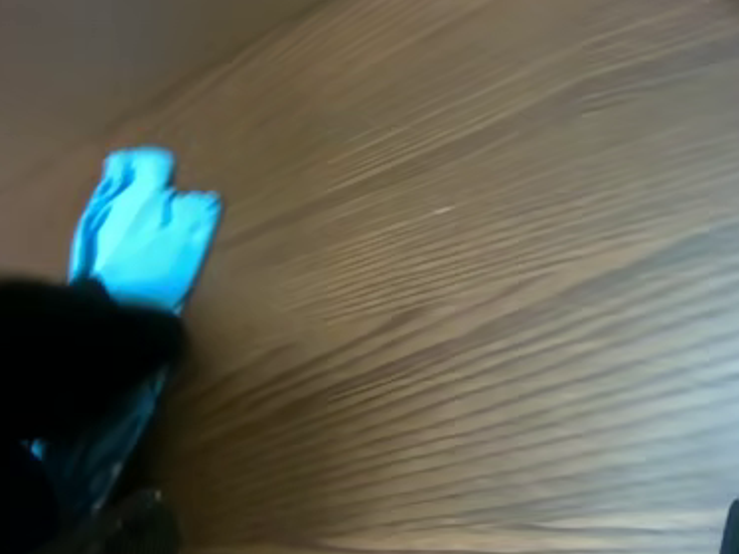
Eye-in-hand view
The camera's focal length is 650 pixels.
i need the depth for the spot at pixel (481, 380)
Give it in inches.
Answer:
~12.9 inches
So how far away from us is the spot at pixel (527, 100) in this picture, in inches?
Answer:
~13.9 inches
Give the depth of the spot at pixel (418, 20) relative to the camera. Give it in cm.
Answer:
~42.1 centimeters
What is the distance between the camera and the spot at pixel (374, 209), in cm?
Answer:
~40.4 centimeters
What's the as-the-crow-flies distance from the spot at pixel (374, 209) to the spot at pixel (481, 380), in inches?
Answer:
~5.2 inches
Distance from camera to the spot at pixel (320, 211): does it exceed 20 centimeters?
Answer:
yes
